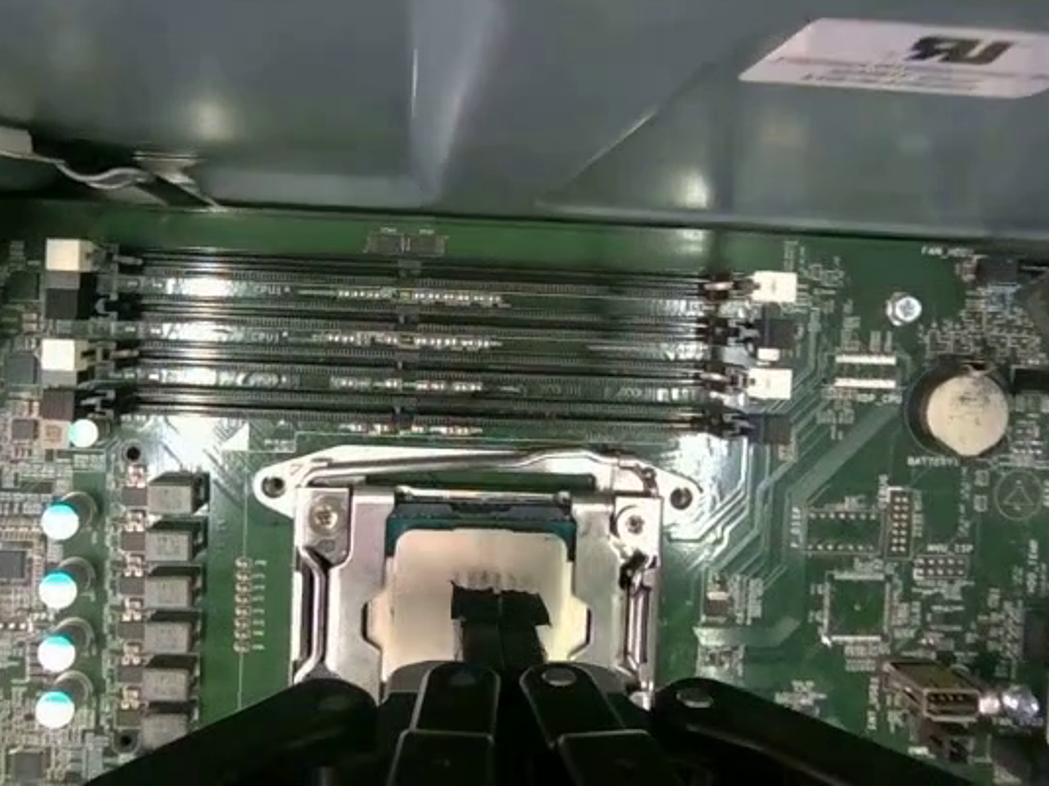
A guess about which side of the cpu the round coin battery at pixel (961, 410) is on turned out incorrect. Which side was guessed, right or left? left
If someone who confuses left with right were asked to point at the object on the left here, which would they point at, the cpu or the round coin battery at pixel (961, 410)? the round coin battery
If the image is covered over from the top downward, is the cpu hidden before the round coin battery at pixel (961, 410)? no
